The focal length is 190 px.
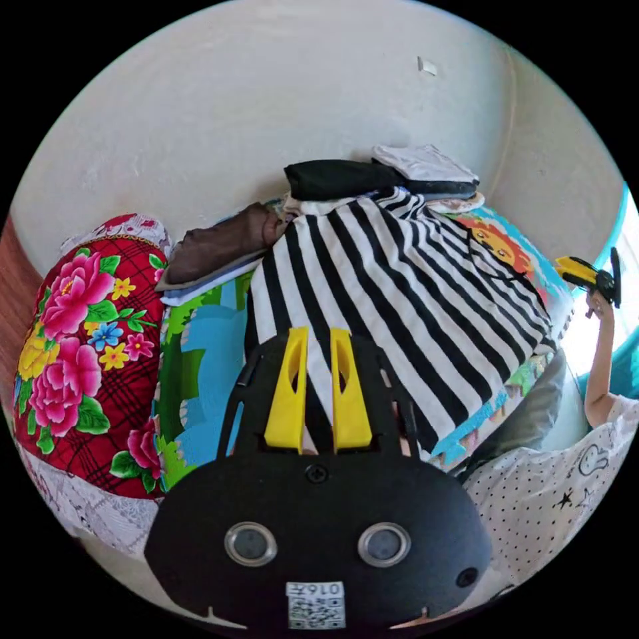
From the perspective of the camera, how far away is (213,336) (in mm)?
474

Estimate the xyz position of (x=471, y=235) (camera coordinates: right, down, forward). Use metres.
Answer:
(0.636, -0.386, 0.591)

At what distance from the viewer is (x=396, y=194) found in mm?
588

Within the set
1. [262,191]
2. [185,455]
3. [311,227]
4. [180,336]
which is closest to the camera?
[185,455]

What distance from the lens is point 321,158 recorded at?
29.65 inches

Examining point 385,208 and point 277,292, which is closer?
point 277,292

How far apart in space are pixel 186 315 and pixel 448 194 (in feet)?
3.940

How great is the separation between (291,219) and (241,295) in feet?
1.160

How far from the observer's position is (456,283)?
0.474 meters

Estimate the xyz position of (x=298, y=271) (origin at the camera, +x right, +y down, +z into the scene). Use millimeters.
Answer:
(-68, -158, 531)

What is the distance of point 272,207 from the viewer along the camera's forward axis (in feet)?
2.591

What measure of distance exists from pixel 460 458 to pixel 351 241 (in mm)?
645

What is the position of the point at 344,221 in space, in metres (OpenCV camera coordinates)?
(0.073, -0.338, 0.554)

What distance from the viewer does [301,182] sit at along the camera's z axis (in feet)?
1.824

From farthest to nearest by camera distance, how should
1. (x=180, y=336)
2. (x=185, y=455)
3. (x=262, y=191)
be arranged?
(x=262, y=191) > (x=180, y=336) > (x=185, y=455)

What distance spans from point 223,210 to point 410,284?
96.1 centimetres

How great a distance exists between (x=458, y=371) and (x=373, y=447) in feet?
1.370

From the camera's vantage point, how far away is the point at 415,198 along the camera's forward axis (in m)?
0.617

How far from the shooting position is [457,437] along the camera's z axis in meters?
0.290

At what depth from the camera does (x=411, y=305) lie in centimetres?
45.9

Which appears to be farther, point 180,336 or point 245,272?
point 245,272

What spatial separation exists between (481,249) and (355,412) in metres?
0.846
